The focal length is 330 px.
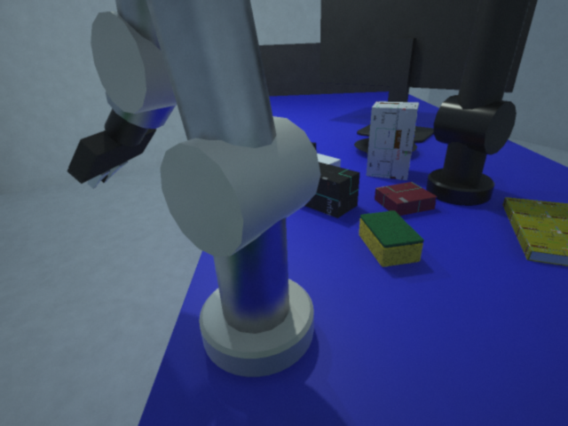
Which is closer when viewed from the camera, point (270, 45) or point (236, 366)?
point (236, 366)

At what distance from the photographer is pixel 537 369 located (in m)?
0.33

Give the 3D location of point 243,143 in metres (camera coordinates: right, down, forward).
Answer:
(-0.031, -0.053, 0.252)

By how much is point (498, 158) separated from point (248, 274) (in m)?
0.83

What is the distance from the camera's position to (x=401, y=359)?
13.55 inches

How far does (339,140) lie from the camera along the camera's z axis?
1054mm

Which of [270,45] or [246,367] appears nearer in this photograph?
[246,367]

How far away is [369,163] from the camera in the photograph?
2.523 ft

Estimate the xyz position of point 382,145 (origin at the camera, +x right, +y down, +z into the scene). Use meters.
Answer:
(0.219, -0.150, 0.740)

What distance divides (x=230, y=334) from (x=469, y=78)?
56.6 centimetres

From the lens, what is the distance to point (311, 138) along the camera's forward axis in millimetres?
1093

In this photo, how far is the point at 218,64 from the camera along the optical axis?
0.23m

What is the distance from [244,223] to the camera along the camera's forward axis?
0.24 m

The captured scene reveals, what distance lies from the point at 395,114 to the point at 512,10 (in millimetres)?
247

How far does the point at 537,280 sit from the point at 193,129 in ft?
1.56

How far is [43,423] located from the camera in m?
1.01

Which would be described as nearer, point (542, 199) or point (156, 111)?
point (156, 111)
